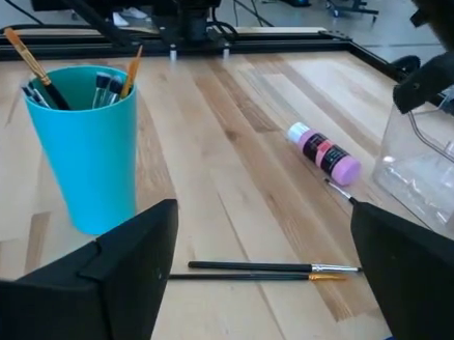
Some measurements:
how far is the teal cup at (85, 134) in front of gripper along the direction its pointing
[A] 12.7 cm
[B] 25.5 cm
[C] 51.1 cm
[D] 102.5 cm
[A] 12.7 cm
Tell me the sideways distance I'd have to cover to line up with the teal cup at (85, 134).
[A] 11.4 cm right
[B] 11.4 cm left
[B] 11.4 cm left
